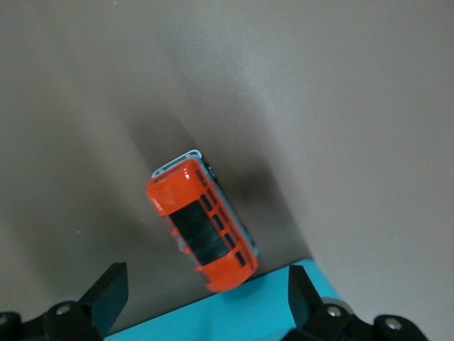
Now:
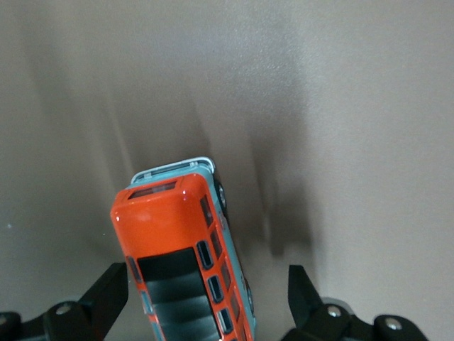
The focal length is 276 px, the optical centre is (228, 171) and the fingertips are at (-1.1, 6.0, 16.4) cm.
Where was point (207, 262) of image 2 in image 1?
[209, 206]
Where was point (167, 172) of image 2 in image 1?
[173, 164]
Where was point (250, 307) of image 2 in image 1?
[249, 240]
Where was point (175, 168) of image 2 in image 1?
[177, 161]
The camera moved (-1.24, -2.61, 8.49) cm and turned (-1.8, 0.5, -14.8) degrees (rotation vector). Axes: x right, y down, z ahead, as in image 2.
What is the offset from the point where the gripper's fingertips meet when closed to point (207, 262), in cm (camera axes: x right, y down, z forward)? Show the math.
In image 1: (209, 206)
Lens distortion: small
With the camera's turn undone = (209, 206) rotated by (1.8, -0.5, 14.8) degrees = (199, 191)
Shift in y = 191 - 262 = -71 px
Pixels from centre = 191 - 171 = 20 px
Depth = (focal length · move down - pixels from centre · move ahead) / shift = (276 · (-2.61) - 20 · 8.49) / (-71) = (-720.36 - 169.8) / (-71) = -890.16 / (-71) = 12.5 cm
Right of the camera = (x - centre x) · depth / focal length = (207 - 228) · 12.5 / 276 = -1.0 cm
Down from the camera = (y - centre y) · depth / focal length = (262 - 171) · 12.5 / 276 = 4.1 cm
Offset = (right, down, depth) - fingertips = (-1.0, 4.1, 12.5) - (-1.1, 6.0, 16.4) = (0.1, -1.9, -3.9) cm
Would closing now pinch that exact spot? no
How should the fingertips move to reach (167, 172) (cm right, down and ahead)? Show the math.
In image 1: (173, 164)
Lens distortion: small
With the camera's turn undone = (173, 164) rotated by (1.8, -0.5, 14.8) degrees = (175, 141)
Shift in y = 141 - 172 = -31 px
Pixels from centre = 141 - 171 = -30 px
Depth = (focal length · move down - pixels from centre · move ahead) / shift = (276 · (-2.61) - (-30) · 8.49) / (-31) = (-720.36 - (-254.7)) / (-31) = -465.66 / (-31) = 15.0 cm
Right of the camera = (x - centre x) · depth / focal length = (167 - 228) · 15.0 / 276 = -3.3 cm
Down from the camera = (y - centre y) · depth / focal length = (172 - 171) · 15.0 / 276 = 0.1 cm
Offset = (right, down, depth) - fingertips = (-3.3, 0.1, 15.0) - (-1.1, 6.0, 16.4) = (-2.2, -5.9, -1.4) cm
Would closing now pinch that exact spot? no
